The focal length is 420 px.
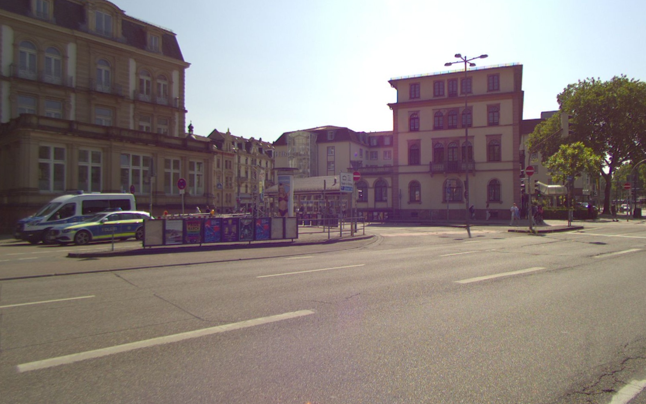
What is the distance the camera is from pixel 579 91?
59278 millimetres

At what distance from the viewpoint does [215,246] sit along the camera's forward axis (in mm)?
15923

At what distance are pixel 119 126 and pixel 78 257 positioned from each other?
27764 millimetres

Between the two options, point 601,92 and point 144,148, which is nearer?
point 144,148

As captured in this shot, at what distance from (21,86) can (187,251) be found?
26.9 metres

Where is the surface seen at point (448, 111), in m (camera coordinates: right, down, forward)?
(14.10, -9.72, 46.65)

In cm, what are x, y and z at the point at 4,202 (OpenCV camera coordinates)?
(-2145, 0, 2977)

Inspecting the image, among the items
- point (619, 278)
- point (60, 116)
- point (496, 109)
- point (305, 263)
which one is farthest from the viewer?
point (496, 109)

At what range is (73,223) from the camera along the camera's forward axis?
2015 cm

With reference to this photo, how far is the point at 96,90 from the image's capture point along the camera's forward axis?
121ft

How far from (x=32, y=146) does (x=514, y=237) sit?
28.5 metres

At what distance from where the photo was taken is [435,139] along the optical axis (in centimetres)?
4722

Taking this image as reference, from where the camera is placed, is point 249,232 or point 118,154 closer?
point 249,232

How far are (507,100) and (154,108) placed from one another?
3569 centimetres

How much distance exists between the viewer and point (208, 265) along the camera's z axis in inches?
445

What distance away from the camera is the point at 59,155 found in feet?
113

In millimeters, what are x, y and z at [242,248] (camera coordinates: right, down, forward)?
(-3035, 1695, 16288)

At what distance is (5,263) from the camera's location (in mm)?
12104

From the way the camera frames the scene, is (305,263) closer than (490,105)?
Yes

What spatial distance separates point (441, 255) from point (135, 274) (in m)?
7.97

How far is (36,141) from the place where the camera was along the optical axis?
2730 centimetres

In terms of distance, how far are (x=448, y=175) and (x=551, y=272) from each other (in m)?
39.2

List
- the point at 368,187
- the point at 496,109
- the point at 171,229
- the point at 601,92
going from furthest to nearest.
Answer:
the point at 601,92 → the point at 368,187 → the point at 496,109 → the point at 171,229
